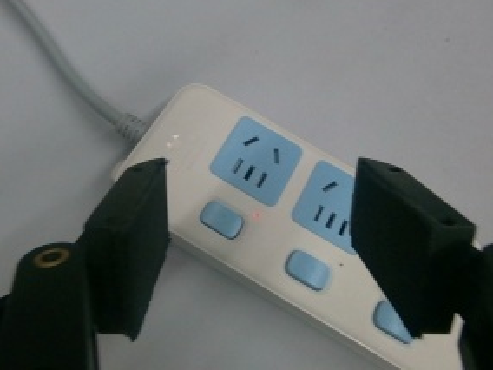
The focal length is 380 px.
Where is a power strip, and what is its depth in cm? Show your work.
Position in the image: (261, 191)
Opposite edges: (271, 297), (348, 165)
Size in pixels = √((348 - 271)² + (297 - 165)²) = 153 px
Real size ≈ 7.1 cm
Distance from the camera = focal length × real size / size in pixels = 380 × 7.1 / 153 = 17.6 cm
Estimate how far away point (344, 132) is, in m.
0.221
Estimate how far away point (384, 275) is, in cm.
8.8
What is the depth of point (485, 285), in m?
0.063
